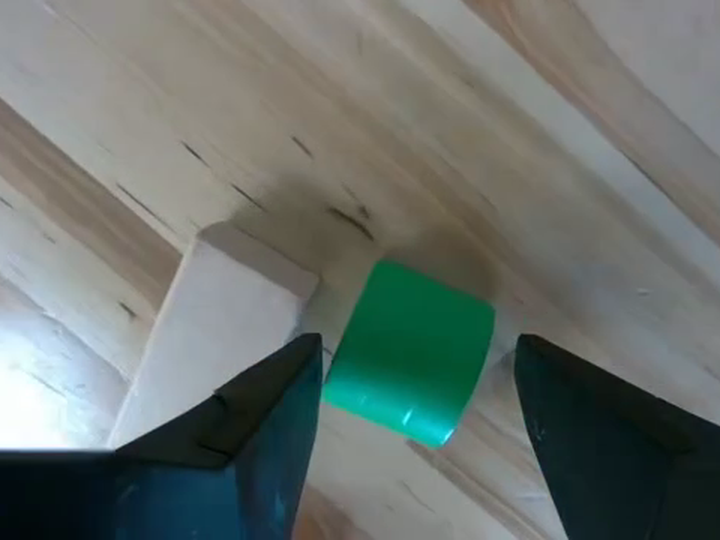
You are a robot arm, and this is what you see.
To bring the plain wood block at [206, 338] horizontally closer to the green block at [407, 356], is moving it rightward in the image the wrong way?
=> no
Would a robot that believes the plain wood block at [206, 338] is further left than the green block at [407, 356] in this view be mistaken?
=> no
